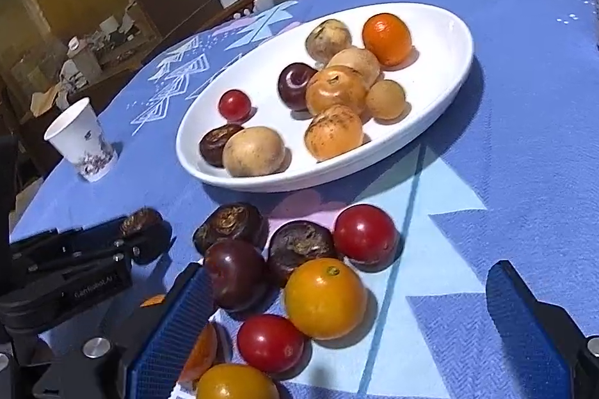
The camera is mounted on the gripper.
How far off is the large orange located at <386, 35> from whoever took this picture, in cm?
It's about 30.9 centimeters away.
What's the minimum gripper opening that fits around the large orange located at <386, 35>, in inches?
Just about 1.8 inches.
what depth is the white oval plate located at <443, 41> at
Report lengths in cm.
It's about 31.5 centimeters away.
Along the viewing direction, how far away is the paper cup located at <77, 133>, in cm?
Somewhere near 37.0 centimeters.
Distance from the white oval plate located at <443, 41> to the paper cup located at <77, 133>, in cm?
Just about 39.9 centimeters.
